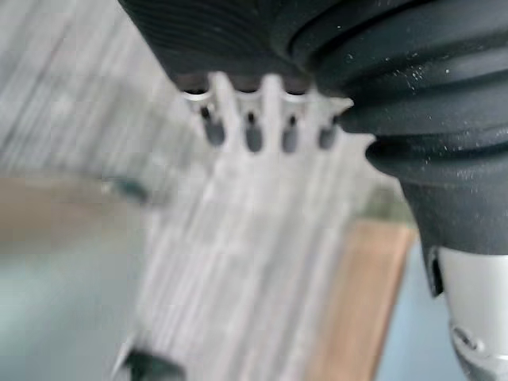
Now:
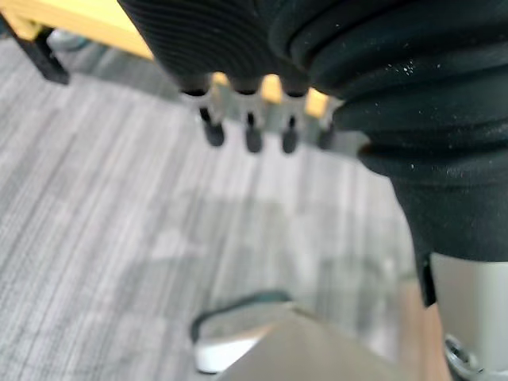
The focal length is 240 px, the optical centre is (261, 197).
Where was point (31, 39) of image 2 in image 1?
out of view
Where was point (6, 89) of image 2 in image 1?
out of view
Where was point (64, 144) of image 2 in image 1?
[50, 35]
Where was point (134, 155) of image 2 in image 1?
[124, 64]
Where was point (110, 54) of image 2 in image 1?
out of view
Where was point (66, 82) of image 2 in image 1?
out of view
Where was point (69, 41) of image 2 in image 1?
out of view
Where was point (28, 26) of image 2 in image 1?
out of view
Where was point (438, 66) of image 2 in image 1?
on the gripper
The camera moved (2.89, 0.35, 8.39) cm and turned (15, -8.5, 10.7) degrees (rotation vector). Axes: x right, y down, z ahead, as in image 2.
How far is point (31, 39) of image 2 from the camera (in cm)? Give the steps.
Same point in image 1: out of view, so can't triangulate
Depth by eye ~ 42.7 cm
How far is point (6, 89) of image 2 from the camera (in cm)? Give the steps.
Same point in image 1: out of view, so can't triangulate
Depth by eye ~ 48.8 cm
